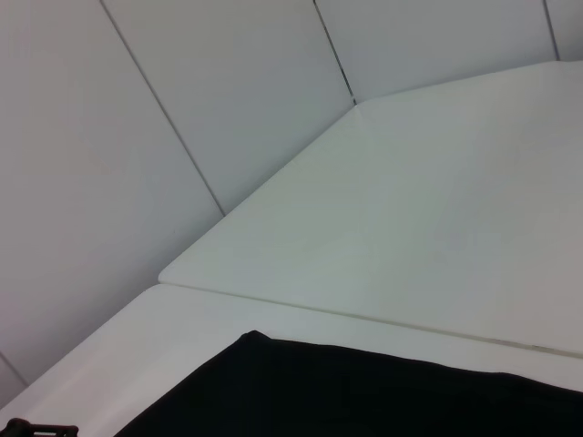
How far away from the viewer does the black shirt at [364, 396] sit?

Approximately 0.435 metres.

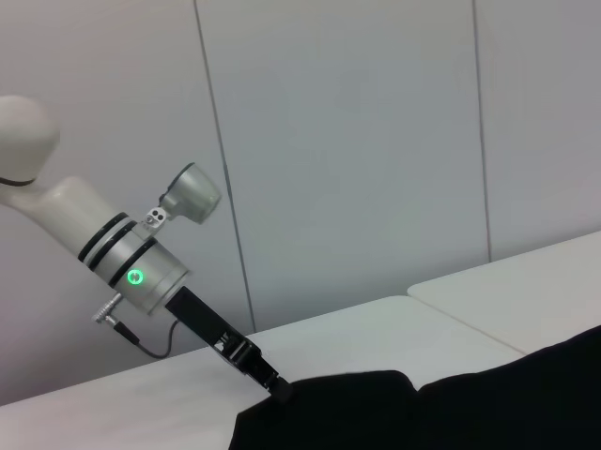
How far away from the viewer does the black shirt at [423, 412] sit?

Approximately 0.515 metres.

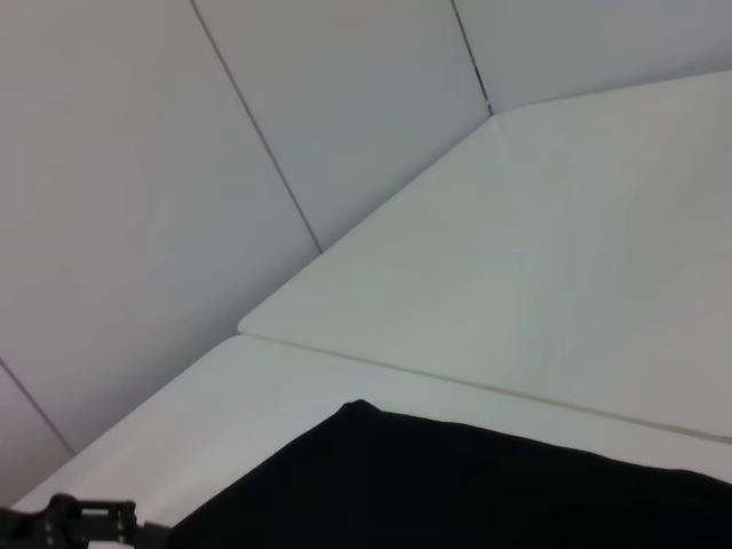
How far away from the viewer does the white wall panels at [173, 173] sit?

Approximately 0.849 metres.

